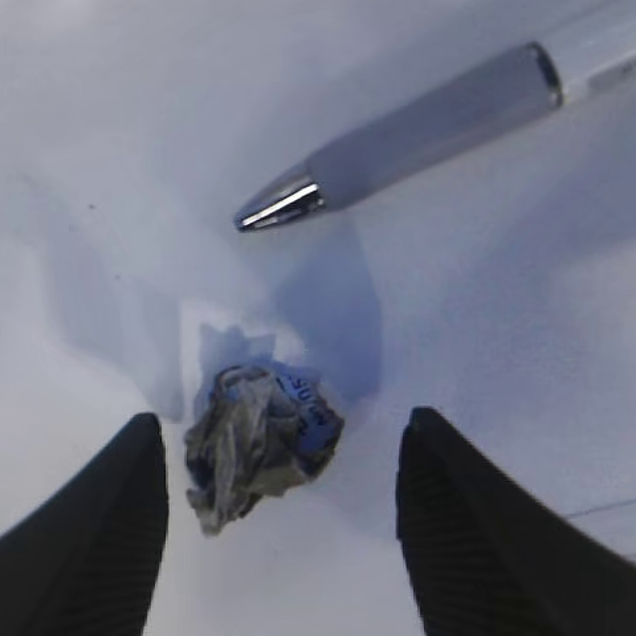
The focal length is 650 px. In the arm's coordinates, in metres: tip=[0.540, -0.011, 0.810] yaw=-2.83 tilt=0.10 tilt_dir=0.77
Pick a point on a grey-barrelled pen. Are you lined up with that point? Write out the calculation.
Grey-barrelled pen: at (623, 39)
Where the gripper would land: (277, 422)
Error right in the image ~ 0.050 m
Error up in the image ~ 0.068 m
Image right, in the arm's axes = (cos(yaw), sin(yaw)) = (cos(-2.83), sin(-2.83)) = (-0.952, -0.307)
Image up, in the arm's axes = (-sin(yaw), cos(yaw)) = (0.307, -0.952)
Move = error right * image right + error up * image up = 0.050 * (-0.952, -0.307) + 0.068 * (0.307, -0.952) = (-0.027, -0.080) m
Target = tip + move = (0.540, -0.011) + (-0.027, -0.080) = (0.513, -0.091) m
Distance to move = sqrt((-0.027)**2 + (-0.080)**2) = 0.084 m
Lined up (within 0.02 m)? 0.084 >= 0.02, so no
